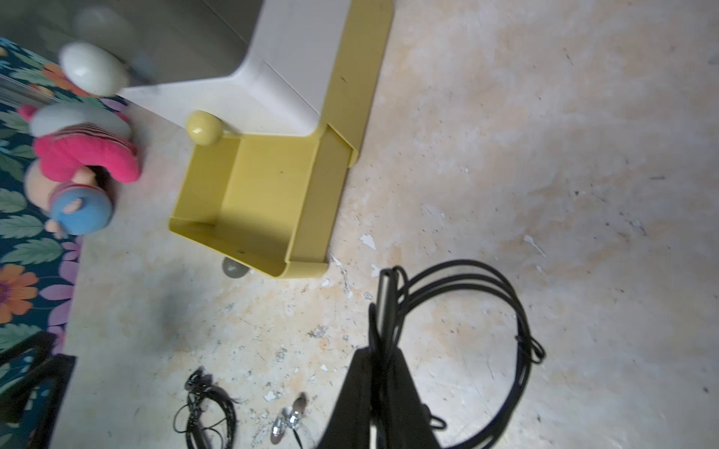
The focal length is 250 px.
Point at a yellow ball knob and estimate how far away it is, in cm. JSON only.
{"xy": [203, 127], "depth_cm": 21.7}
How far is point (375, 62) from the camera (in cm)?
27.2
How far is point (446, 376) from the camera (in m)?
0.20
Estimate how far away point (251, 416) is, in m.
0.27
